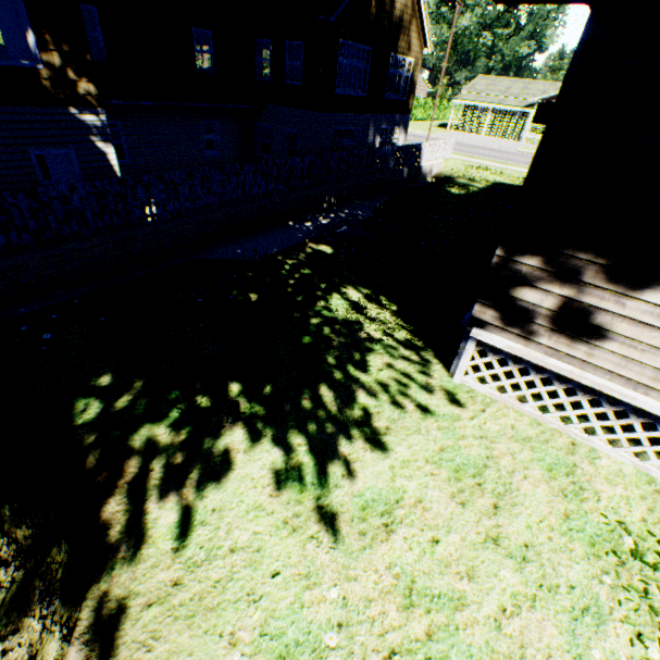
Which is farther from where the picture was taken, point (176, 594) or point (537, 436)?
point (537, 436)

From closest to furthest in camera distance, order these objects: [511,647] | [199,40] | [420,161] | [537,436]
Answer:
1. [511,647]
2. [537,436]
3. [420,161]
4. [199,40]

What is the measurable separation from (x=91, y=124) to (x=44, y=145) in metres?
1.37

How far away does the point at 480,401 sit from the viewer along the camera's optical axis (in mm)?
5321

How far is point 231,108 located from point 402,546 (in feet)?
63.4

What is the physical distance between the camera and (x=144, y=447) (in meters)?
4.18

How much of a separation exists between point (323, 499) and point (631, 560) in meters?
3.29

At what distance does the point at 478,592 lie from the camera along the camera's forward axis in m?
3.25

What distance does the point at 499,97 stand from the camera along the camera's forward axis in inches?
1784

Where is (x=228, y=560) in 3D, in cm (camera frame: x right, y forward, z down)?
(-95, 329, 218)

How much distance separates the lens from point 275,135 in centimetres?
1863

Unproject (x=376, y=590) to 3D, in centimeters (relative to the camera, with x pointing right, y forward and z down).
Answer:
(43, 319, 241)

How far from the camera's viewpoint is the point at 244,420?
4542 millimetres

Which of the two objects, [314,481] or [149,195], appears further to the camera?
[149,195]

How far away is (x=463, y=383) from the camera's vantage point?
562cm

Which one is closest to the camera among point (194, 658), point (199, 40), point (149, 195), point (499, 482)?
point (194, 658)

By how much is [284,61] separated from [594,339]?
18639mm

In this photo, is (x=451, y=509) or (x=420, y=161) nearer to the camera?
(x=451, y=509)

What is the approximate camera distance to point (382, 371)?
5692mm

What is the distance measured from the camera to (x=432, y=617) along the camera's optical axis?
10.1 ft

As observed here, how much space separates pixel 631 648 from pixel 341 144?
67.5 ft

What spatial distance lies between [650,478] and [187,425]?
6035mm

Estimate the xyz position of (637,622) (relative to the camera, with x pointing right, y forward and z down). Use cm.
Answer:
(284, 316, 270)
